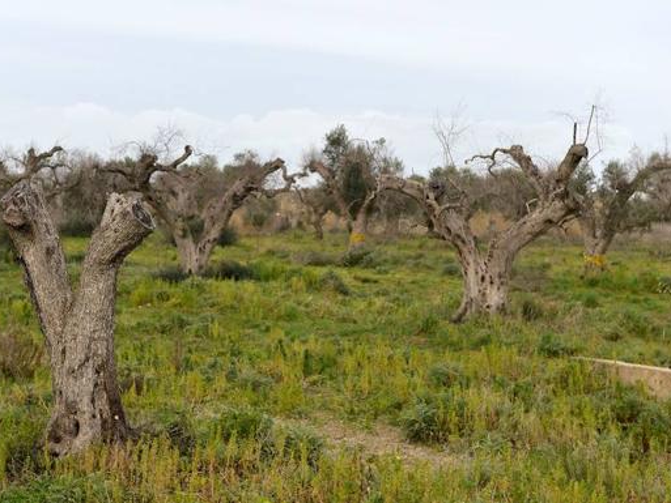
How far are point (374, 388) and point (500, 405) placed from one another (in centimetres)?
184

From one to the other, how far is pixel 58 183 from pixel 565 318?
28465 millimetres

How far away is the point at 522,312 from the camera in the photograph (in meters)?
15.6

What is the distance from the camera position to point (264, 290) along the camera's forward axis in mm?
18433

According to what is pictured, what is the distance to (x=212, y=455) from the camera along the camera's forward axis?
22.5ft

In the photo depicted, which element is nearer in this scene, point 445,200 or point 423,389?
point 423,389

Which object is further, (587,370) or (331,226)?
(331,226)

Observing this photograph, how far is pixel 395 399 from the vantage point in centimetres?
947

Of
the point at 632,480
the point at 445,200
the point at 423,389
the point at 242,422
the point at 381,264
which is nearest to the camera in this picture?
the point at 632,480

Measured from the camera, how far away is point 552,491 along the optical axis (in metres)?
6.02

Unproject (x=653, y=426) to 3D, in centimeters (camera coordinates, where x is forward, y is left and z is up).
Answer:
(844, -334, -184)

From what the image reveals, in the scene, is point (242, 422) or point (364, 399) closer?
point (242, 422)

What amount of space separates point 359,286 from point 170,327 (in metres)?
7.90

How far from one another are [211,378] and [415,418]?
3.09 metres

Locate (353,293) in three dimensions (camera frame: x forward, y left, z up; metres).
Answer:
(19.34, -0.44, -1.00)

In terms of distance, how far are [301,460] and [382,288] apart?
1407 cm

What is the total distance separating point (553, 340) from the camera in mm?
12448

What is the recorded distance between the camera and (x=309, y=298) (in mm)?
17534

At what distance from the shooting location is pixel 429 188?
16241 millimetres

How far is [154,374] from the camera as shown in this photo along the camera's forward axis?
1035 centimetres

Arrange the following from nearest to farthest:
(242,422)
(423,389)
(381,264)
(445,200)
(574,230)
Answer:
(242,422)
(423,389)
(445,200)
(381,264)
(574,230)

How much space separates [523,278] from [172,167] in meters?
9.98

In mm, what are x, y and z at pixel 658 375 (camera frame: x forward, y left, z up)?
(9894, -3984, -1532)
